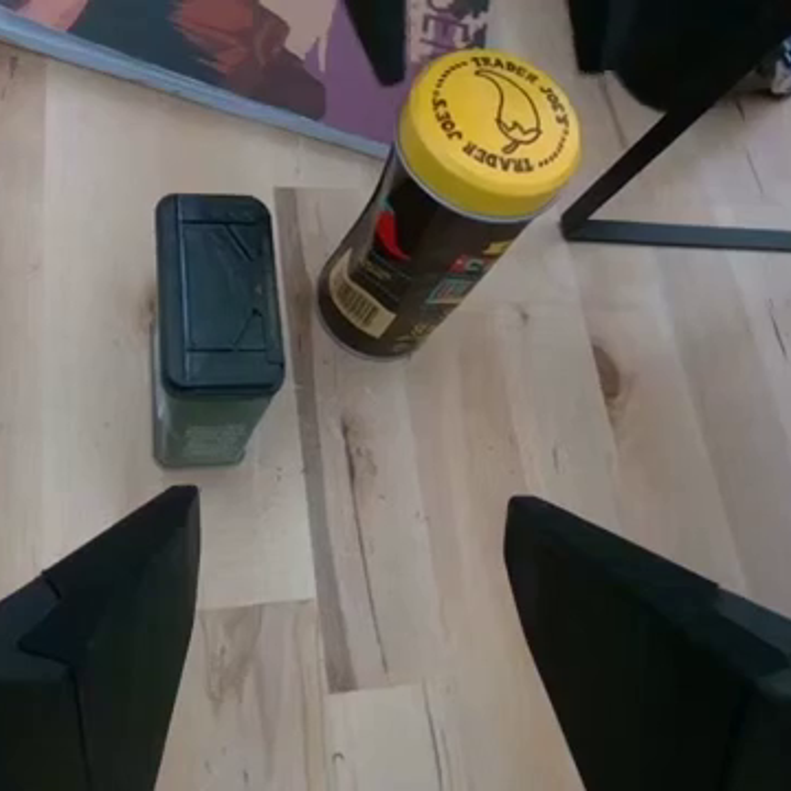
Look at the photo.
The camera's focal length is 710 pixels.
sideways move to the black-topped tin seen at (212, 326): 31 mm to the left
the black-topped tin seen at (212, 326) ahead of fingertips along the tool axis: 80 mm
